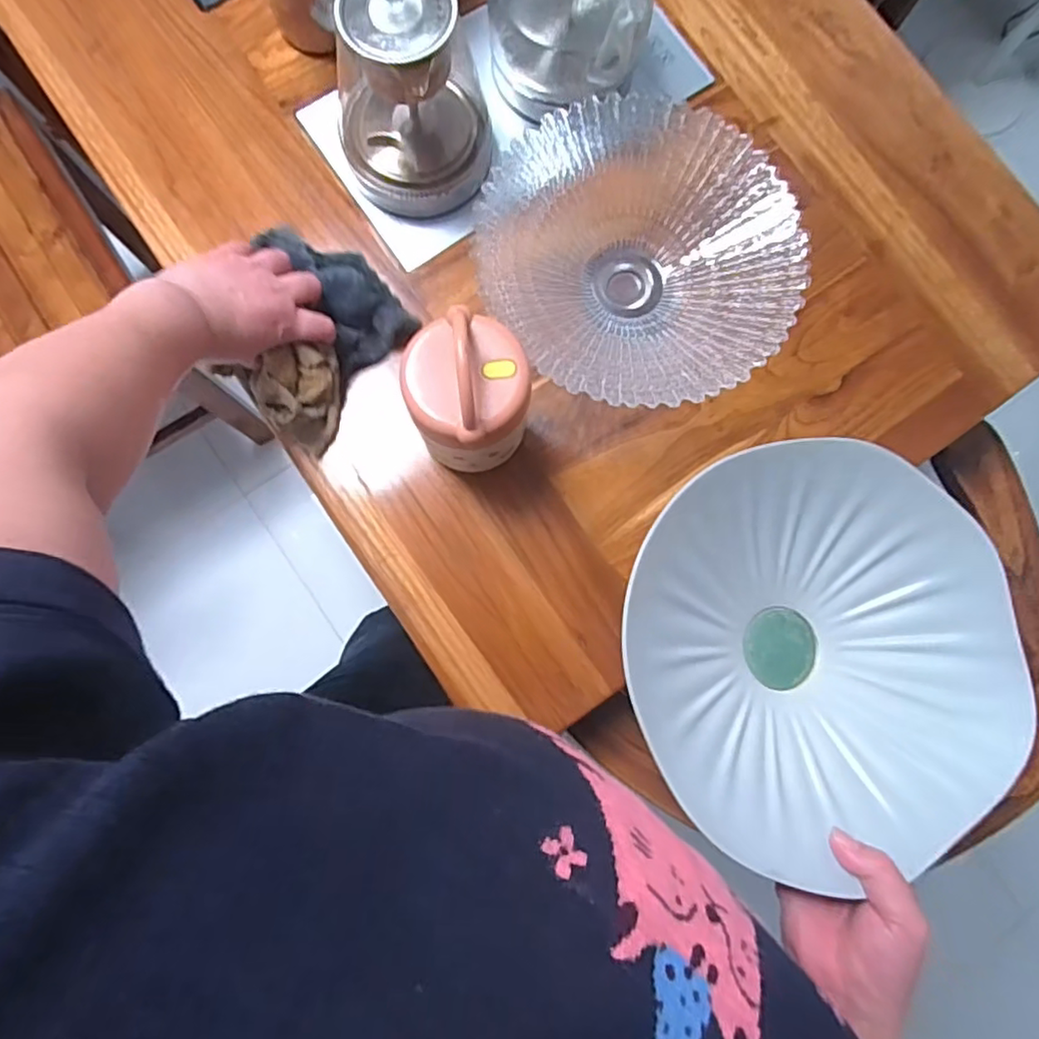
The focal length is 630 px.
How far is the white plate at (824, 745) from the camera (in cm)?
42.5
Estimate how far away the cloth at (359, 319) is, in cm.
55.5
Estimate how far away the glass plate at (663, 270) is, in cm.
55.3
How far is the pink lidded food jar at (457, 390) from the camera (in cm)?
49.0
